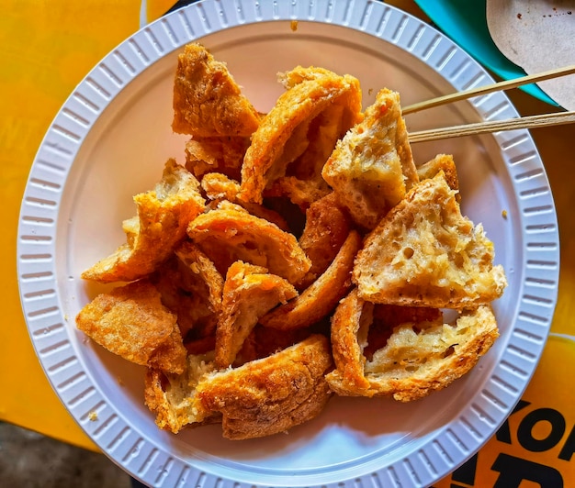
The photo places the food pile on plate at (293, 260) at a depth of 27 cm.
Looking through the camera, the fried bread piece at (405, 351) is about 28 cm away.
In this image, the depth of the point at (8, 364) is roughly 34 cm.
From the viewpoint of this photo, the point at (98, 403) is 29 cm away.
The distance from the camera to the point at (1, 82) is 34 cm.
